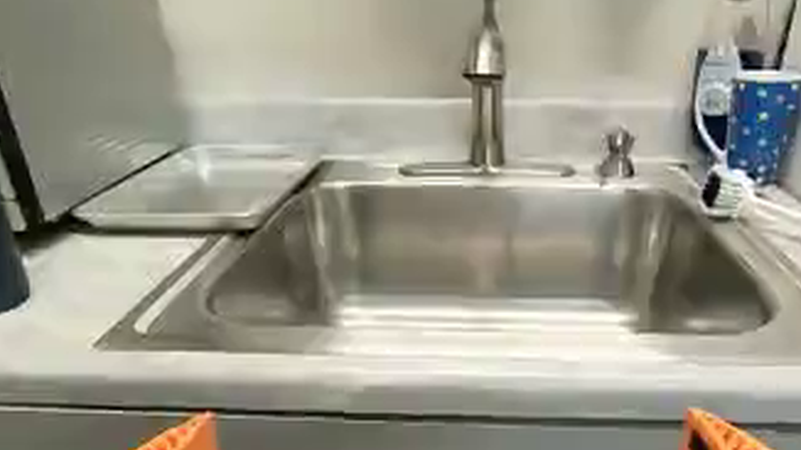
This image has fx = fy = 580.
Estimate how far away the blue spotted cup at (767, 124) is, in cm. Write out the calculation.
Real size ≈ 7.9 cm
Endpoints: (731, 116), (793, 131)
Size in pixels = √((793 - 731)² + (131 - 116)²) = 64 px
Distance from the camera = focal length × real size / size in pixels = 580 × 7.9 / 64 = 71.6 cm
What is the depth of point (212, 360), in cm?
45.6
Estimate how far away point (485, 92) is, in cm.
80.4
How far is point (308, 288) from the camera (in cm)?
82.6
